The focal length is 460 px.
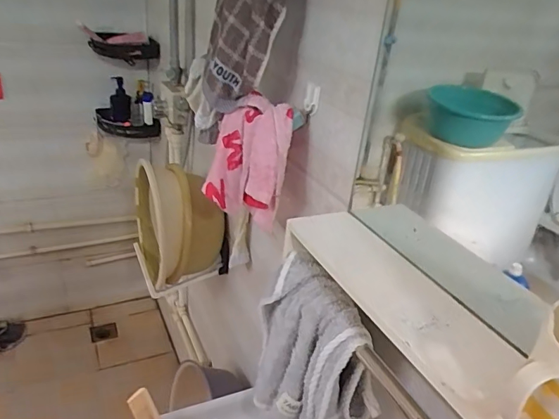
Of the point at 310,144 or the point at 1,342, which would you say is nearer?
the point at 310,144

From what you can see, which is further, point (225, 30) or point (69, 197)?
point (69, 197)

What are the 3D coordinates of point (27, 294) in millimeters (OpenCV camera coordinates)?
(-1058, 356, 1908)

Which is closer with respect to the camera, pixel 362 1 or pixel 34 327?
pixel 362 1

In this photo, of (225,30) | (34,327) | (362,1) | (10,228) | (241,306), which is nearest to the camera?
(362,1)

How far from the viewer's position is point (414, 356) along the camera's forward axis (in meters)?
0.402

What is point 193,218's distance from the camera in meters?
1.066

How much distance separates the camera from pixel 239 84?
724 millimetres

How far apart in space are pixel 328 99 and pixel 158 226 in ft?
1.961

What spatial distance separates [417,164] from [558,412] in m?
1.966

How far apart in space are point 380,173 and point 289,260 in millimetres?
2256

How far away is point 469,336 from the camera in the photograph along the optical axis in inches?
16.66

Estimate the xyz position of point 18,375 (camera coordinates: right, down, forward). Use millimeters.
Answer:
(-1017, 649, 1775)

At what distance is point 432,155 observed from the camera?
2.118 metres

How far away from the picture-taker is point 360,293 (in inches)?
19.05

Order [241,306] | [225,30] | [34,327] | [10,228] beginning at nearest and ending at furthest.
[225,30] → [241,306] → [10,228] → [34,327]

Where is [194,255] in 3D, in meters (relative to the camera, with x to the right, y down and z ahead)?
(-0.209, 0.114, 1.121)

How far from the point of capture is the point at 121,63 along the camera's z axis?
5.228ft

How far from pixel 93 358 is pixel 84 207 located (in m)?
0.630

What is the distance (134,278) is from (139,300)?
123 millimetres

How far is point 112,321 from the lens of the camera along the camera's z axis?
2.133m

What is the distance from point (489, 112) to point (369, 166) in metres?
0.943

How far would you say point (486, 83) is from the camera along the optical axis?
2.403 meters
